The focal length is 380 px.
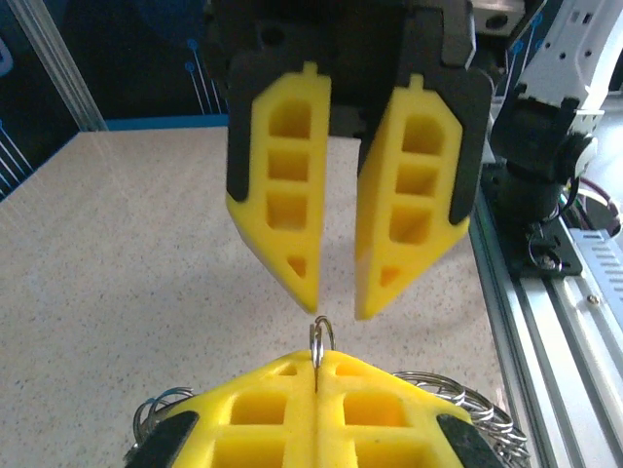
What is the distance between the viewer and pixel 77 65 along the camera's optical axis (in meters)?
0.732

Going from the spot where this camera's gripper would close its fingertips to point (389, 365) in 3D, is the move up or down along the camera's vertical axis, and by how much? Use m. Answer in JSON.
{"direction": "down", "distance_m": 0.083}

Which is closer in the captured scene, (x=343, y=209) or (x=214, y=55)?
(x=214, y=55)

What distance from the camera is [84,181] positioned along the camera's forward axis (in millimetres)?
620

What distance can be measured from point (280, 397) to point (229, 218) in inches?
17.81

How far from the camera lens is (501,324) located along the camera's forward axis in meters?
0.353

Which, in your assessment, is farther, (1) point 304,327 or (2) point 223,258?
(2) point 223,258

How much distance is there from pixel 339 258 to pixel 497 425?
21.9cm

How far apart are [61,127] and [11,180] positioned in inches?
6.31

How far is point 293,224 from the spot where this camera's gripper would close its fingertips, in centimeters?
3.9

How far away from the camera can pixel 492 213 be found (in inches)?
17.72

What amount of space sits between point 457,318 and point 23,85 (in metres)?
0.796

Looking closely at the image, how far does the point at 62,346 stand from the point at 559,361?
0.474 meters

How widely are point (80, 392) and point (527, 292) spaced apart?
0.439 meters

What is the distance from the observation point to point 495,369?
32.3cm

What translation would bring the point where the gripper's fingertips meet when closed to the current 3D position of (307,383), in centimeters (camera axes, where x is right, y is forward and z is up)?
(-0.2, -1.9, 0.5)

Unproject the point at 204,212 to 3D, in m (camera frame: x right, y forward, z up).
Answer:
(-0.147, 0.524, 0.030)

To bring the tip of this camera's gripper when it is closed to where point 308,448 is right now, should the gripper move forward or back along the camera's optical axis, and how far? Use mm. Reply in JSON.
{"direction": "back", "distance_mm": 37}

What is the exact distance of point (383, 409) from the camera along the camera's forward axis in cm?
7.2

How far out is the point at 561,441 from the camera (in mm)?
278

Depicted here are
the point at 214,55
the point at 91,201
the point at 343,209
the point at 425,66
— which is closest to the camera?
the point at 425,66

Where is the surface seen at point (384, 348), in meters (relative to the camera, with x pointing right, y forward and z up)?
(0.067, 0.348, -0.106)

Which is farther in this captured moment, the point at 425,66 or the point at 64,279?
the point at 64,279

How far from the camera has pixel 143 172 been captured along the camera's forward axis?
0.620m

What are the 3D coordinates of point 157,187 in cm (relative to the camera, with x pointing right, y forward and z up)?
(-23.7, 58.2, 7.0)

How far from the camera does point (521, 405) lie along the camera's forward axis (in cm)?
30.0

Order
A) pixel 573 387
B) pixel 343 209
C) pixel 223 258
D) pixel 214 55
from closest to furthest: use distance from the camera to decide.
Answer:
1. pixel 214 55
2. pixel 573 387
3. pixel 223 258
4. pixel 343 209
